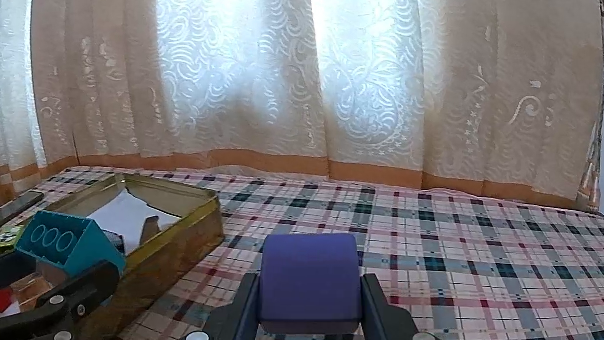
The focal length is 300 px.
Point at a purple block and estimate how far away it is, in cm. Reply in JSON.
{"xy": [310, 291], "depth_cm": 10.9}
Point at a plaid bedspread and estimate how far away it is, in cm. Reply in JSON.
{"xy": [551, 285], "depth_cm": 23.0}
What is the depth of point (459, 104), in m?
0.376
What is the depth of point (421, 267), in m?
0.273
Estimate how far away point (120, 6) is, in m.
0.384
